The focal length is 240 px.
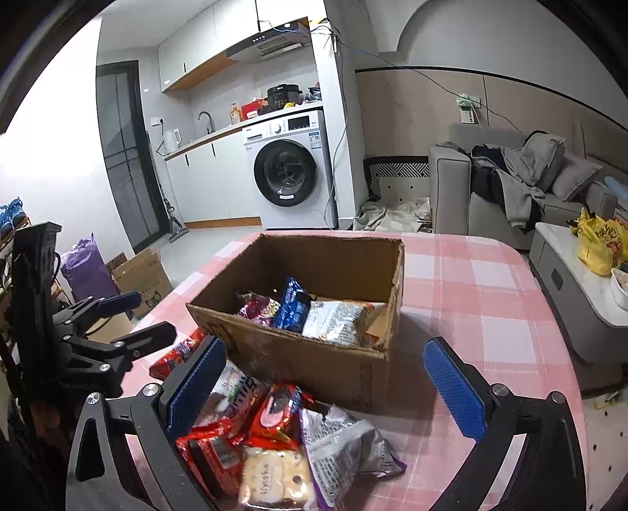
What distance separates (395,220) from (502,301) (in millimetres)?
1690

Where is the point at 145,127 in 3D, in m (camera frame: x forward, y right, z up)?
(2.066, -2.352, 1.897)

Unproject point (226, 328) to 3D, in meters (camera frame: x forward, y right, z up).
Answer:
(0.236, -0.105, -0.059)

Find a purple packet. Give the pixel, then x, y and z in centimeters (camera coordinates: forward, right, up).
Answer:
[257,308], at (32.1, -9.3, -5.0)

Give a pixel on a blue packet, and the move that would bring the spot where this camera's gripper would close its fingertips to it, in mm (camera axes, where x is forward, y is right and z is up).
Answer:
(292,302), offset (181, -43, -3)

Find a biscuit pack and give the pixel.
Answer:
(274, 483)

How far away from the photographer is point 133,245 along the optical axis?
91.73 inches

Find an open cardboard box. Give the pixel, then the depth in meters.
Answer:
(314,361), 0.204 meters

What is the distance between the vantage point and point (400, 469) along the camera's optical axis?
0.554 feet

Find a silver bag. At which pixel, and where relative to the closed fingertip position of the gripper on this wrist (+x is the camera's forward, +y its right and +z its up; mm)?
(342,444), offset (28, 13, -102)

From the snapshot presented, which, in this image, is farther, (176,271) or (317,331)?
(176,271)

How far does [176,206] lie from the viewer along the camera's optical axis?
9.392 ft

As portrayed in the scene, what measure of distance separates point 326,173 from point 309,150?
240 mm

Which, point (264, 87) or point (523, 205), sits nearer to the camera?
point (523, 205)

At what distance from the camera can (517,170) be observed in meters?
1.293

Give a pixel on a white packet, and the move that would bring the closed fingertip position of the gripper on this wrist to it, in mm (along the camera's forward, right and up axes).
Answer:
(338,319), offset (118, 13, -13)

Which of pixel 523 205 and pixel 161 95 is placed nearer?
pixel 523 205

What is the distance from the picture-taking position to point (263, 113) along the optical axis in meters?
2.024

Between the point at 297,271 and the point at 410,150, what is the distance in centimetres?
243.5

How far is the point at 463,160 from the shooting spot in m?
1.172

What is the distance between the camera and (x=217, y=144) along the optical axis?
85.38 inches

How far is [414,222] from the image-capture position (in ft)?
6.202

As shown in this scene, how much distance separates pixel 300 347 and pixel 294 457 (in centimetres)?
11.8
